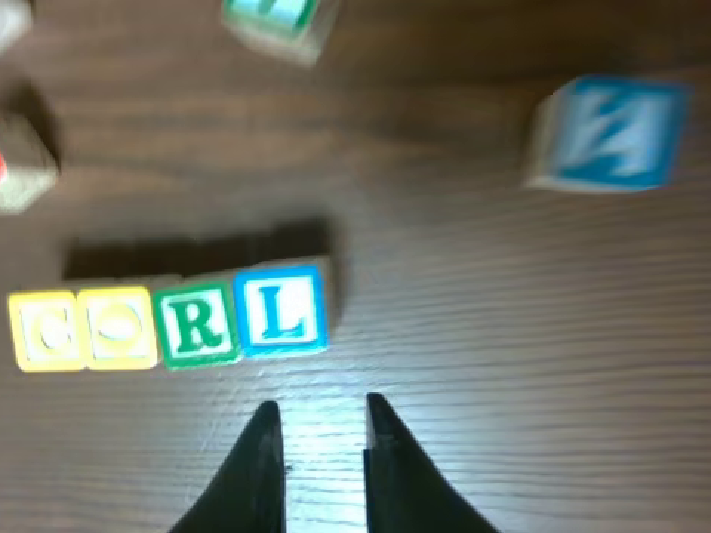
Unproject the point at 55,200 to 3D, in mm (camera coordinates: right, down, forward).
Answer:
(-130, -29, 196)

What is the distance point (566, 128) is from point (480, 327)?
0.077 m

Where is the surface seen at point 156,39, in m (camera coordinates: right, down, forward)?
(-0.080, -0.091, 0.184)

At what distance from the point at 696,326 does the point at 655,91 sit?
0.288 ft

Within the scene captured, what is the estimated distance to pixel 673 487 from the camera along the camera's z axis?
0.622 feet

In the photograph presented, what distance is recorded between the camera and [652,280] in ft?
0.593

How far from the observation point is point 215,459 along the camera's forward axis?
205mm

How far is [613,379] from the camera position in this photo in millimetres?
186

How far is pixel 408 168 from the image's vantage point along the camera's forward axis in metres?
0.183

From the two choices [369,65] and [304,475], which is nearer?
[369,65]

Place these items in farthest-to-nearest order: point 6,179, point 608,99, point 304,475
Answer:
point 304,475 → point 6,179 → point 608,99

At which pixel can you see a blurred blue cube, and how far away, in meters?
[609, 132], 0.147 meters

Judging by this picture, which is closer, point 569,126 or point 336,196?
point 569,126

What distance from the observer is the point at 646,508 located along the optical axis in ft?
0.628

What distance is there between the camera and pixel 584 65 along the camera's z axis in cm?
17.4

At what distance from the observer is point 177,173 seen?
19.0 cm

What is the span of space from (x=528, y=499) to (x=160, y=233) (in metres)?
0.182

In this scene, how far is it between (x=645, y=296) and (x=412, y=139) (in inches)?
3.97
